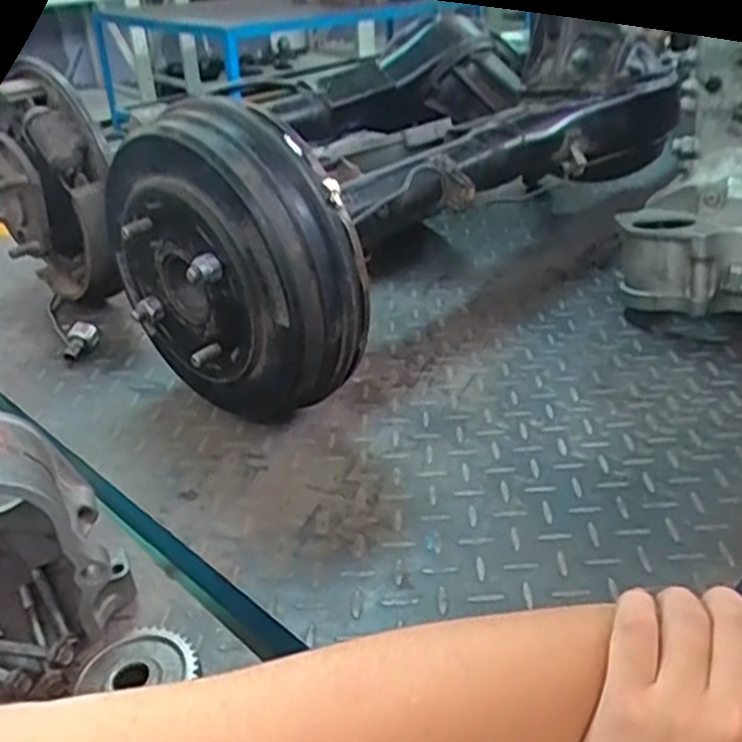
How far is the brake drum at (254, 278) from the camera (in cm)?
64.7
